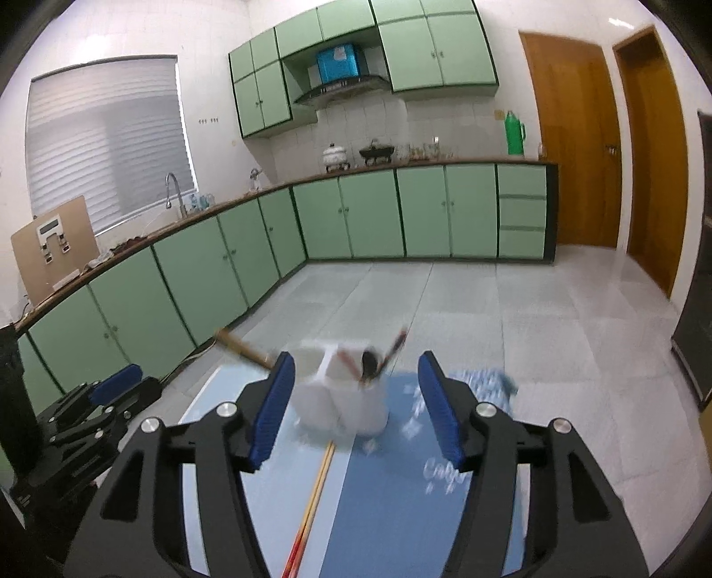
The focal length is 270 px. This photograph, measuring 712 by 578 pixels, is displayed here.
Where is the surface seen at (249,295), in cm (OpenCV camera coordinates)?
(-76.5, 3.8, 184.0)

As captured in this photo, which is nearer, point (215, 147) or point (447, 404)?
point (447, 404)

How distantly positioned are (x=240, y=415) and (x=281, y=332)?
1.583 m

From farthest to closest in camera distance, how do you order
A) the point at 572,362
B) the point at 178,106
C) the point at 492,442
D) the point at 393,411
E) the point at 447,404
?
1. the point at 178,106
2. the point at 572,362
3. the point at 393,411
4. the point at 447,404
5. the point at 492,442

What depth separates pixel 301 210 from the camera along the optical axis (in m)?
2.316

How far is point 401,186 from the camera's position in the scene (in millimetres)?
1884

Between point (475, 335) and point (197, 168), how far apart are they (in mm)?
2407

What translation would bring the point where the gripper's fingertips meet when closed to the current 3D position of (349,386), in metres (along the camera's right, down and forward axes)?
(-0.010, 0.077, 0.180)

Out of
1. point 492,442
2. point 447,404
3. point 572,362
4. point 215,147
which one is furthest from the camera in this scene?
point 215,147

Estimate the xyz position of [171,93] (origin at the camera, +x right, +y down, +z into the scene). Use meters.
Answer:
(-1.553, -1.651, 1.411)

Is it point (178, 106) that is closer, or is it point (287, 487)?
point (287, 487)

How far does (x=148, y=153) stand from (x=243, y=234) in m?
1.079

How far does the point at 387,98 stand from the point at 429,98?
39.5cm

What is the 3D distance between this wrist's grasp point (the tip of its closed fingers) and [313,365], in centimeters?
26.2

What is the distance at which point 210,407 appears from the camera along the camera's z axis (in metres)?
0.447

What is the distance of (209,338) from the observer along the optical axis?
1542mm

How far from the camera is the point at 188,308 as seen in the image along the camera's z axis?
1.402 metres

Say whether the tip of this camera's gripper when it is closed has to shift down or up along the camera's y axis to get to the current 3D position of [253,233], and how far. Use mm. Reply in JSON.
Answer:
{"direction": "up", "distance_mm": 453}

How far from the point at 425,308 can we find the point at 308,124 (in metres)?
2.177

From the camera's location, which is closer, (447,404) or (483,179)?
(447,404)

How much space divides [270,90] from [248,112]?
33.2cm

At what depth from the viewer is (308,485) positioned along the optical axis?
0.298m

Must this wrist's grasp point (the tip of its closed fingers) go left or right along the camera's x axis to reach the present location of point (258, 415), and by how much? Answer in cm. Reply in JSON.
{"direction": "left", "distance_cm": 3.4}

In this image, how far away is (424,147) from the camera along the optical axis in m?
1.768

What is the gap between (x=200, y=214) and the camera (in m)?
1.477

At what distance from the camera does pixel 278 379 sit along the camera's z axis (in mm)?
103

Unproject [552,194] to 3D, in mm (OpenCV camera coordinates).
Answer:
(1347, -667, 1443)
